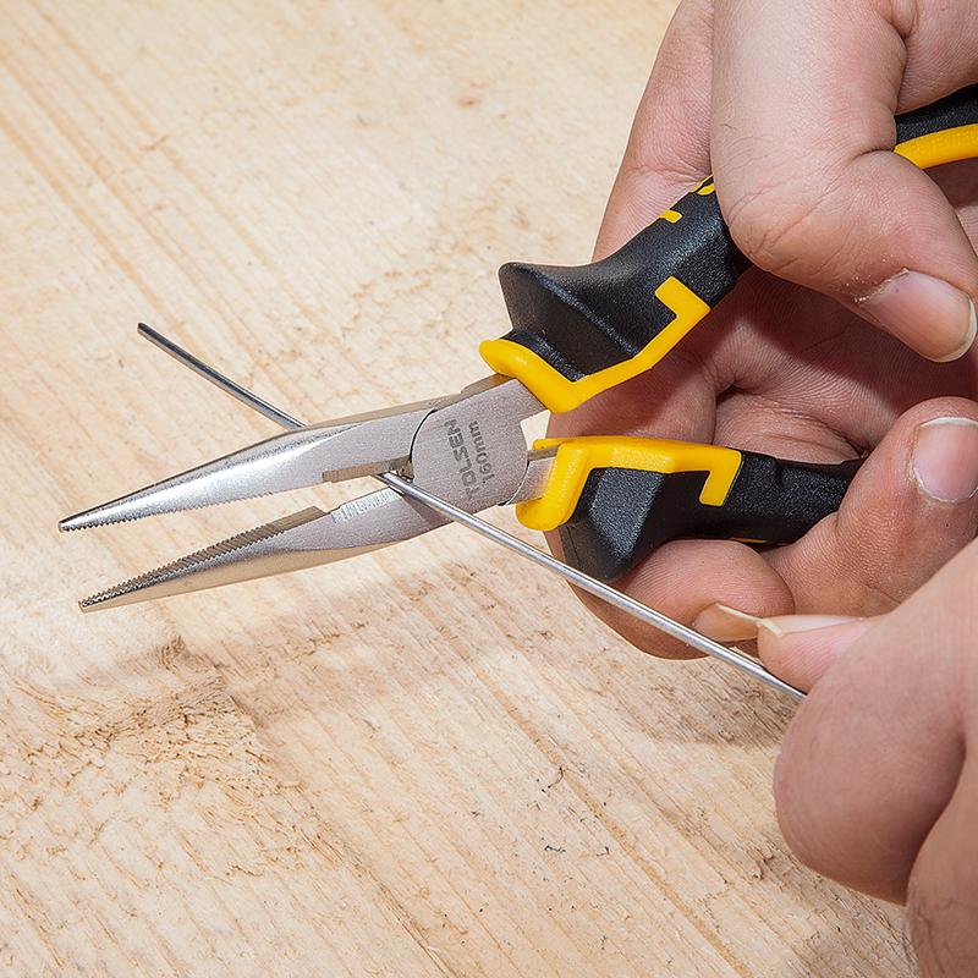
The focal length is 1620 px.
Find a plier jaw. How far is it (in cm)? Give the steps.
Pixel: (323, 452)
Endpoints: (81, 603), (543, 408)
Apparent size = √((543 − 81)² + (603 − 408)²) = 501 px
True size ≈ 6.6 cm
Depth = focal length × true size / apparent size = 1620 × 6.6 / 501 = 21.3 cm
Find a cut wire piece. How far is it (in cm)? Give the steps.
Pixel: (500, 533)
Endpoints: (143, 333), (803, 694)
Apparent size = √((803 − 143)² + (694 − 333)²) = 752 px
True size ≈ 9.7 cm
Depth = focal length × true size / apparent size = 1620 × 9.7 / 752 = 20.9 cm
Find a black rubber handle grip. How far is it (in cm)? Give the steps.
Pixel: (680, 512)
Endpoints: (560, 532), (851, 481)
Apparent size = √((851 − 560)² + (532 − 481)²) = 295 px
True size ≈ 4.2 cm
Depth = focal length × true size / apparent size = 1620 × 4.2 / 295 = 23.1 cm
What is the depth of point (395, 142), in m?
0.290
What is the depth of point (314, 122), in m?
0.291
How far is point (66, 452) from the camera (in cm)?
25.1
